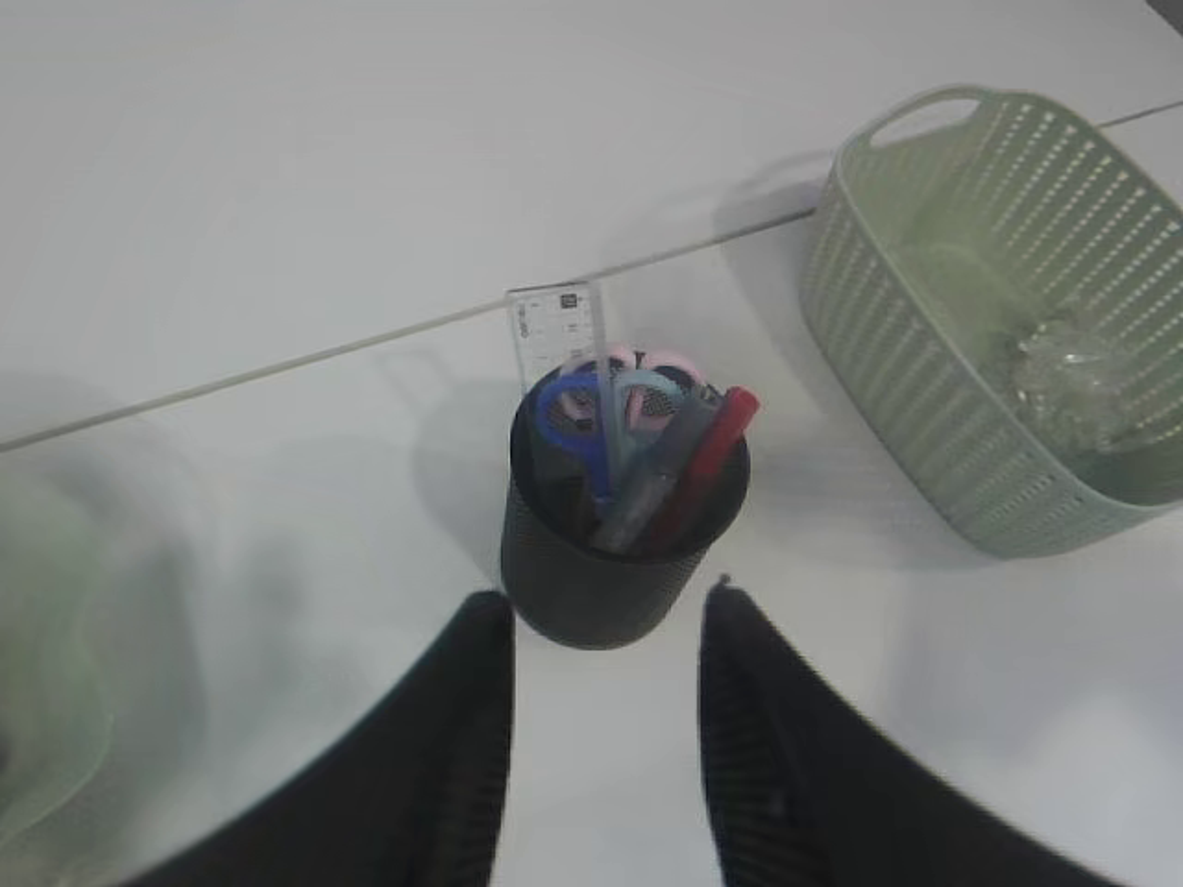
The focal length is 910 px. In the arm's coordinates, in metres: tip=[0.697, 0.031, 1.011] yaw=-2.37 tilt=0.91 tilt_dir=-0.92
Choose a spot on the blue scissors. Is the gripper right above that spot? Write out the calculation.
Blue scissors: pixel (568, 433)
Where the gripper would land: (495, 845)
Error right in the image ≈ 0.010 m
Error up in the image ≈ 0.115 m
Image right, in the arm's axes = (cos(yaw), sin(yaw)) = (cos(-2.37), sin(-2.37)) = (-0.717, -0.697)
Image up, in the arm's axes = (-sin(yaw), cos(yaw)) = (0.697, -0.717)
Move = error right · image right + error up · image up = 0.010 · (-0.717, -0.697) + 0.115 · (0.697, -0.717) = (0.073, -0.089) m
Goal = tip + move = (0.697, 0.031) + (0.073, -0.089) = (0.770, -0.058) m
Distance to move = √(0.073² + (-0.089)²) = 0.115 m
Lined up (within 0.02 m)? 0.115 ≥ 0.02, so no
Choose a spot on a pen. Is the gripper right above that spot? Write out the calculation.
Pen: pixel (651, 479)
Where the gripper would land: (495, 845)
Error right in the image ≈ 0.040 m
Error up in the image ≈ 0.105 m
Image right, in the arm's axes = (cos(yaw), sin(yaw)) = (cos(-2.37), sin(-2.37)) = (-0.717, -0.697)
Image up, in the arm's axes = (-sin(yaw), cos(yaw)) = (0.697, -0.717)
Move = error right · image right + error up · image up = 0.040 · (-0.717, -0.697) + 0.105 · (0.697, -0.717) = (0.045, -0.103) m
Goal = tip + move = (0.697, 0.031) + (0.045, -0.103) = (0.742, -0.072) m
Distance to move = √(0.045² + (-0.103)²) = 0.112 m
Lined up (within 0.02 m)? 0.112 ≥ 0.02, so no
